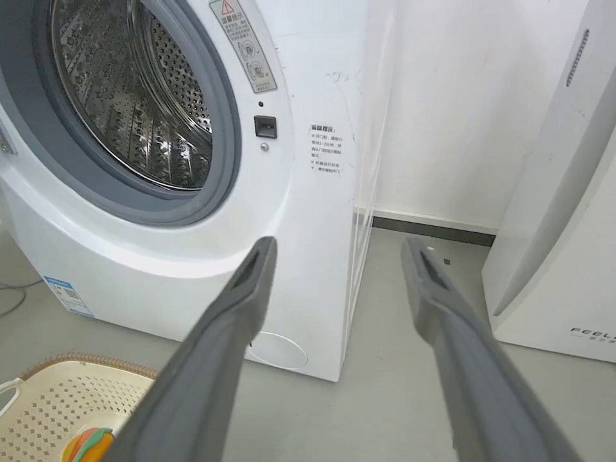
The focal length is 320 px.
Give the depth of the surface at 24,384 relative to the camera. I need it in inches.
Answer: 18.5 inches.
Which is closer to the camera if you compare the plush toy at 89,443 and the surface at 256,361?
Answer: The plush toy at 89,443.
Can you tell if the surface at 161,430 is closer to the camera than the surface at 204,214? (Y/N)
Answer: Y.
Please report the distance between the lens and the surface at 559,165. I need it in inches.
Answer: 17.6 inches.
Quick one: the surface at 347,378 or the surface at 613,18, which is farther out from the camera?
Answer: The surface at 347,378.
